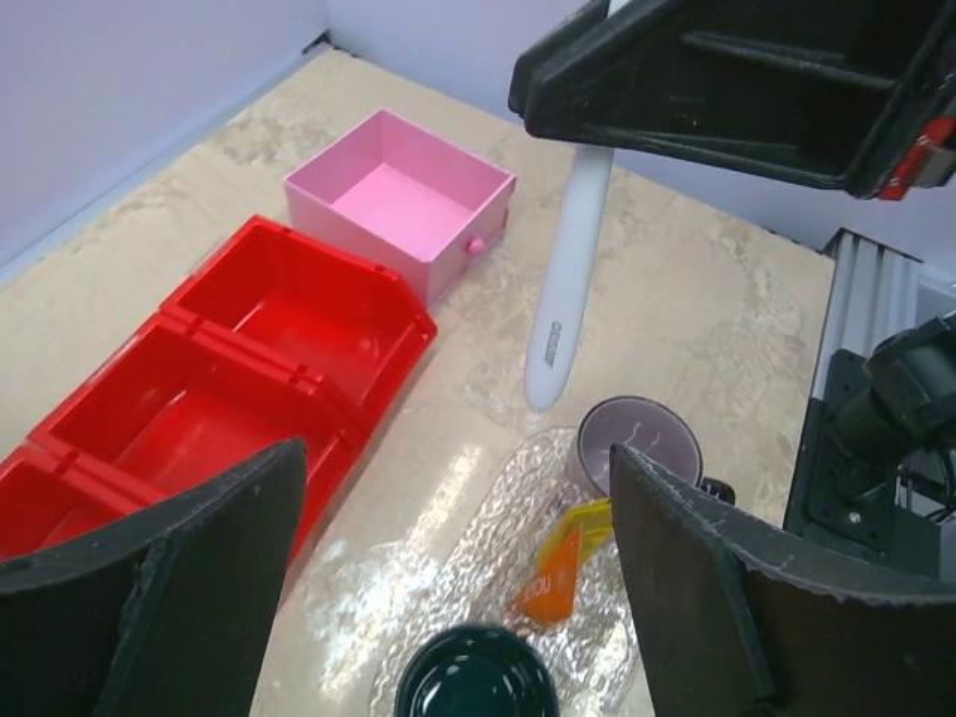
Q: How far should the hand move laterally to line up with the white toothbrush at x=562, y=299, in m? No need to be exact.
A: 0.03 m right.
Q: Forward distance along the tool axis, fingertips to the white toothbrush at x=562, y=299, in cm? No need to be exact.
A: Approximately 4 cm.
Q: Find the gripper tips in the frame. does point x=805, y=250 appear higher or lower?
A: Higher.
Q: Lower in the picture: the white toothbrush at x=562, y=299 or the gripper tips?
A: The gripper tips.
